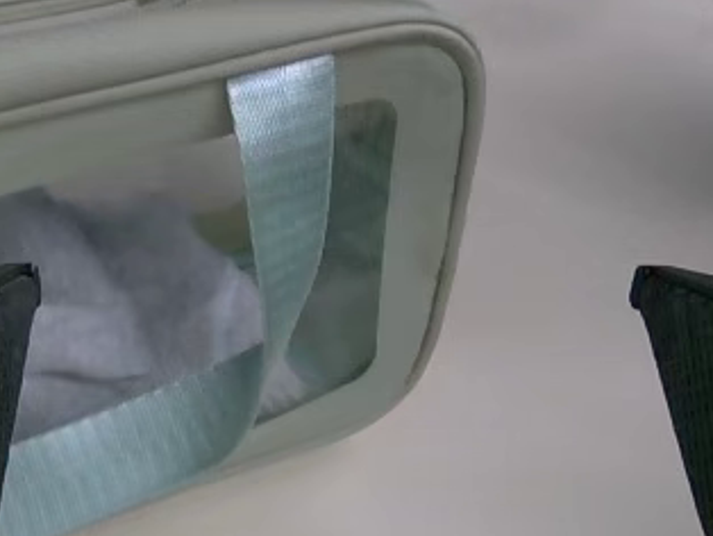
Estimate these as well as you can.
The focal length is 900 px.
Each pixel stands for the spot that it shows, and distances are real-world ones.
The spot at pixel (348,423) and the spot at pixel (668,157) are 20.8 cm apart.
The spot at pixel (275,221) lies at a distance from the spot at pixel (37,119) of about 5.6 cm.
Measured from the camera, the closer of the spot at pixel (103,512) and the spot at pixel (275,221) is the spot at pixel (275,221).
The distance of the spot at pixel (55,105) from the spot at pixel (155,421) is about 9.2 cm.
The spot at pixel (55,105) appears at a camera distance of 15.4 cm.
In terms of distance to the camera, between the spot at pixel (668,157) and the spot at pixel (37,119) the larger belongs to the spot at pixel (668,157).
